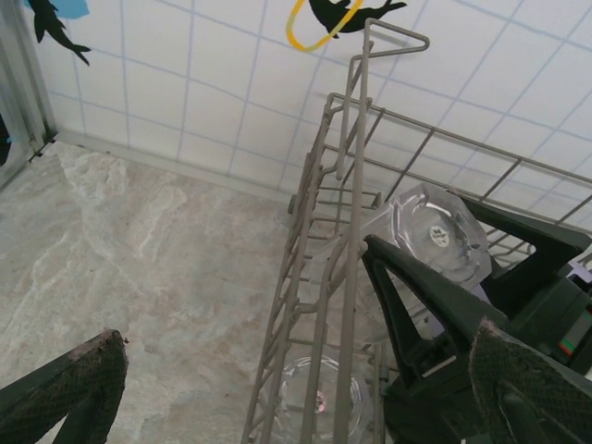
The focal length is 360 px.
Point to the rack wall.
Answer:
(346,250)

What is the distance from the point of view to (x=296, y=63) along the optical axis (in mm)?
397

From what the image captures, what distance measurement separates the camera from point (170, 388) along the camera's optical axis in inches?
12.55

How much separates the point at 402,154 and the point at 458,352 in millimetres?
355

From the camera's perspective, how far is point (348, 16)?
356 mm

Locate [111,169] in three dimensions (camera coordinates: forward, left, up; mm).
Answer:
(456, 232, 68)

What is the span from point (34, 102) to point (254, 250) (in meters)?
0.33

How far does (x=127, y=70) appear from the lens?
0.43 m

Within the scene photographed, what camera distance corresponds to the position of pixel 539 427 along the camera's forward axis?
7.9 cm

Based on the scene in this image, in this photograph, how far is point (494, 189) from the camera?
0.49m

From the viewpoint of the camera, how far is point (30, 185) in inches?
16.24

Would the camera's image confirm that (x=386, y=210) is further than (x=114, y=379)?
Yes

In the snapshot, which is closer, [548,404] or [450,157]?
[548,404]

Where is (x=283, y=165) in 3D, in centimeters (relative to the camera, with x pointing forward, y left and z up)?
(50.4, 1.6, 8.1)

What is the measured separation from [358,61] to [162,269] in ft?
1.01

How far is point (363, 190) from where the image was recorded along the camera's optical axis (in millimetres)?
515

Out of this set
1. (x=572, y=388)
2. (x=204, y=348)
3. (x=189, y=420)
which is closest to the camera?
(x=572, y=388)

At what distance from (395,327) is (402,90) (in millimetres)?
305
